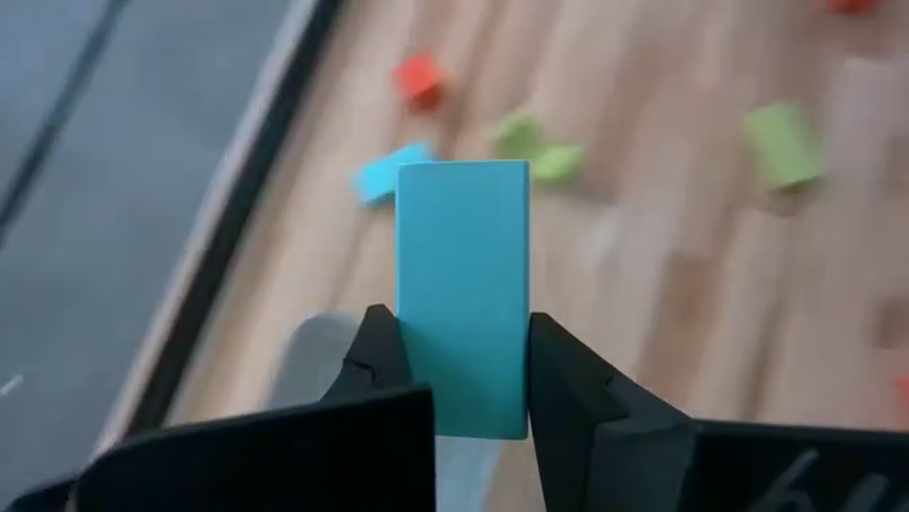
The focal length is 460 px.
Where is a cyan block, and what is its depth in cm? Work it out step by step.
Pixel: (459, 198)
Opposite edges: (463, 161), (463, 435)
Size in pixels = 435 - 161 = 274 px
Physical size ≈ 6.0 cm
Distance from the camera = focal length · physical size / size in pixels = 460 · 6.0 / 274 = 10.1 cm
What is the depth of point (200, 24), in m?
1.485
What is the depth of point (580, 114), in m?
0.369
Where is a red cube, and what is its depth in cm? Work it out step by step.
Pixel: (418, 76)
Opposite edges: (409, 59), (433, 107)
Size in pixels = √((433 - 409)² + (107 - 59)²) = 54 px
Physical size ≈ 4.1 cm
Distance from the camera = focal length · physical size / size in pixels = 460 · 4.1 / 54 = 34.9 cm
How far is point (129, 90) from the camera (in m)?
1.466
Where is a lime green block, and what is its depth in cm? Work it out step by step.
Pixel: (777, 128)
Opposite edges: (768, 107), (801, 182)
Size in pixels = √((801 - 768)² + (182 - 107)²) = 82 px
Physical size ≈ 6.1 cm
Distance from the camera = focal length · physical size / size in pixels = 460 · 6.1 / 82 = 34.2 cm
